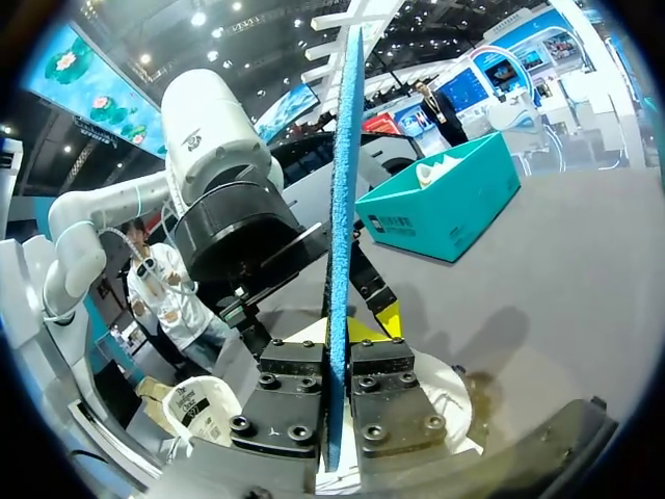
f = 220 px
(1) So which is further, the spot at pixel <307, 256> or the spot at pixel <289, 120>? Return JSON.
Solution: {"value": "spot at pixel <289, 120>"}
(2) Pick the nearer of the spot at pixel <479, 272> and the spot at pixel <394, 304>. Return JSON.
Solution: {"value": "spot at pixel <394, 304>"}
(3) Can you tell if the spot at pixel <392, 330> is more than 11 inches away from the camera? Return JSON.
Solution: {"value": false}
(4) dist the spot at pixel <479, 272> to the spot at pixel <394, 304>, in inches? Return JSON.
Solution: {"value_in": 8.4}
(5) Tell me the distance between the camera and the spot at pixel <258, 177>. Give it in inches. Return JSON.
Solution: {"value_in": 6.1}
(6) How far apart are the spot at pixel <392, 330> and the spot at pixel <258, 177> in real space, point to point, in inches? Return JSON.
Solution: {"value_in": 5.9}
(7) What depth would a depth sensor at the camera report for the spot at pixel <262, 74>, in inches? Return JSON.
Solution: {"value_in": 177.6}
